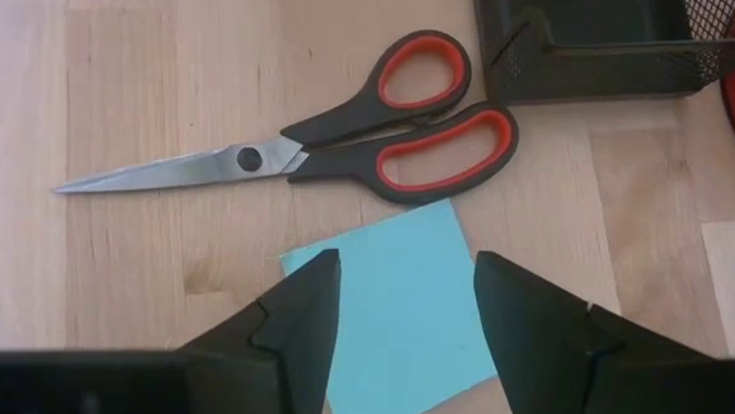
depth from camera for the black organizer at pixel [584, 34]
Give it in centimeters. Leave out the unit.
20.5

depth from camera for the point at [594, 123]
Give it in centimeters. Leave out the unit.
19.9

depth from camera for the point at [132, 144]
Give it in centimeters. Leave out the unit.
17.6

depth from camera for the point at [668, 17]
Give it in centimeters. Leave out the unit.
21.0

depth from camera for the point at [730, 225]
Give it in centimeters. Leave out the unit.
19.6

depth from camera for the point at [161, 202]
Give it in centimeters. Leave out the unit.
17.2

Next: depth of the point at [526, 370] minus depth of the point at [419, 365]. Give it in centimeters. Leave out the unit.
-8.3

